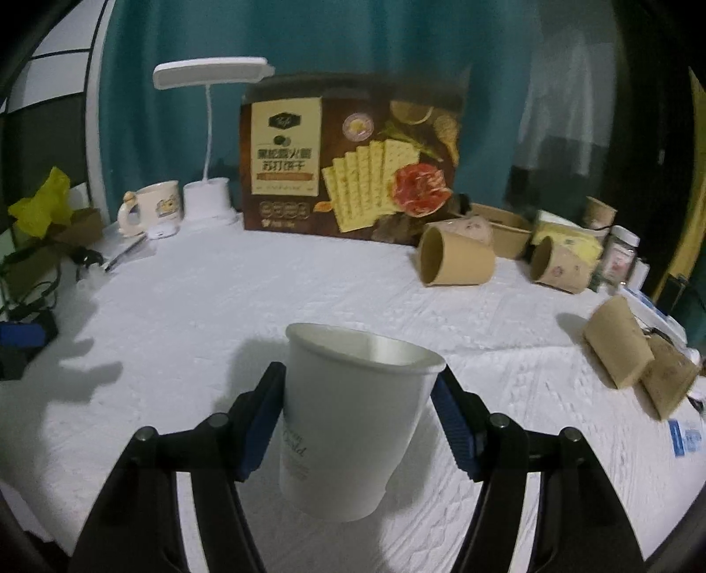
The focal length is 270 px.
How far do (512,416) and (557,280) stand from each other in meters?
0.246

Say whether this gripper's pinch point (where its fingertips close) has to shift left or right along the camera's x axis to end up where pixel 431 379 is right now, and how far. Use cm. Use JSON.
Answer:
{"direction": "right", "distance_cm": 2.6}

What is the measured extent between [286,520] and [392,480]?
0.217 ft

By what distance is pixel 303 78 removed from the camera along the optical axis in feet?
0.926

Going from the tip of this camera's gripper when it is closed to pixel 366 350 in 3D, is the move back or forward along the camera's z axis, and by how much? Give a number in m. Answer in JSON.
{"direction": "forward", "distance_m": 0.020}

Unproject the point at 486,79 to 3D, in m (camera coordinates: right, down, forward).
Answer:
(0.213, -0.358, 0.304)

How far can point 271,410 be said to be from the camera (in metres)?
0.091

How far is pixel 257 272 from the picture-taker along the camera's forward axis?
1.026 ft

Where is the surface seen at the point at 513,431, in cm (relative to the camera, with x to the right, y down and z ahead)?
(4.8, 4.2, 6.6)

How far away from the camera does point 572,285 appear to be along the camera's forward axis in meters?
0.303

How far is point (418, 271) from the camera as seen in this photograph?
341 millimetres

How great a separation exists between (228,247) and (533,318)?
1.373 feet

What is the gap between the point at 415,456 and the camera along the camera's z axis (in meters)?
0.145

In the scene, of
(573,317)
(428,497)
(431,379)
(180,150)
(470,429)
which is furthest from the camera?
(180,150)

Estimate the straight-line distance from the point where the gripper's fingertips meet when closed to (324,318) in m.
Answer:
0.129

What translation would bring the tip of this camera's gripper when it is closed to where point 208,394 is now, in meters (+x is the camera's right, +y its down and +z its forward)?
(-0.111, 0.037, 0.038)

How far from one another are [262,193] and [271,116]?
12.4 centimetres

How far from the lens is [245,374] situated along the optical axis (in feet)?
0.620

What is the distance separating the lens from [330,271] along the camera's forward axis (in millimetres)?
327

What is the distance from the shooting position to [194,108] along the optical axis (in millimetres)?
380

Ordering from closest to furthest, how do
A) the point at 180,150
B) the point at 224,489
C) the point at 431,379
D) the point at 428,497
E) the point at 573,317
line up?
the point at 224,489, the point at 431,379, the point at 428,497, the point at 573,317, the point at 180,150

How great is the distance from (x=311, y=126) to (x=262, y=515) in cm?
41.6

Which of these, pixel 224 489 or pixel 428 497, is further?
pixel 428 497

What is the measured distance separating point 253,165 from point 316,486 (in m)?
0.414

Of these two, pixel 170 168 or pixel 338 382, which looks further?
pixel 170 168

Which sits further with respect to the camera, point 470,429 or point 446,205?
point 446,205

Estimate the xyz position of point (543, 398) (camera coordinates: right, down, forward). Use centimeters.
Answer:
(15.6, 8.8, 17.7)
